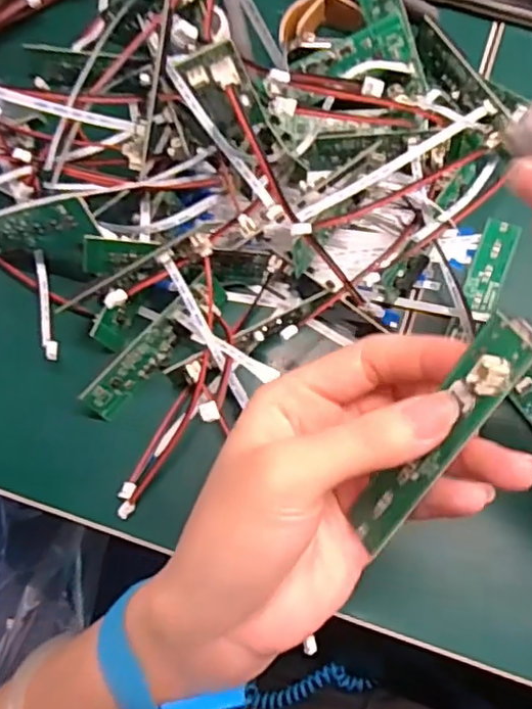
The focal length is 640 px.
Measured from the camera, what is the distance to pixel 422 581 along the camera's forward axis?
0.272 metres

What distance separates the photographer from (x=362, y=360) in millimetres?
200

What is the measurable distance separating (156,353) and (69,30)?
21.8 cm

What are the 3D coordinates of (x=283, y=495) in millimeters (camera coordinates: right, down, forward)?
(5, 38, 170)

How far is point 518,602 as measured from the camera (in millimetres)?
267

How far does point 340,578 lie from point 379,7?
28.3 cm

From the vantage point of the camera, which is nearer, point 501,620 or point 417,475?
point 417,475

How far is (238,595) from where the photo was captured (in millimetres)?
182

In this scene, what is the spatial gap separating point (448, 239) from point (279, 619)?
0.681 feet

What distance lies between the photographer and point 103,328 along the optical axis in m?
0.302

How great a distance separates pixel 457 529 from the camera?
0.905 ft

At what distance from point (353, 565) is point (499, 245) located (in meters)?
0.186

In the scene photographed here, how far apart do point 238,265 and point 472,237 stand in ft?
0.391

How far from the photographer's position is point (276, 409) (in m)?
0.203

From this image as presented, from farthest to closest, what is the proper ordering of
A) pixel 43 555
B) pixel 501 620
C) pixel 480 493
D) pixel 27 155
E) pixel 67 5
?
pixel 43 555
pixel 67 5
pixel 27 155
pixel 501 620
pixel 480 493

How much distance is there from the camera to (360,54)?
12.39 inches

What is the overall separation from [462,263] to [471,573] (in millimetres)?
148

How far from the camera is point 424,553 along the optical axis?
0.275 m

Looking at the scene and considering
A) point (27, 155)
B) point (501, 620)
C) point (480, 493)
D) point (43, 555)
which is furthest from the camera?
point (43, 555)

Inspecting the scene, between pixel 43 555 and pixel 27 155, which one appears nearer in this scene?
pixel 27 155

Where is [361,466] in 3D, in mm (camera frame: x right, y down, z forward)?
(27, 31, 173)

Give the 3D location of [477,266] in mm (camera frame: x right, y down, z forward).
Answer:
(106, -44, 311)
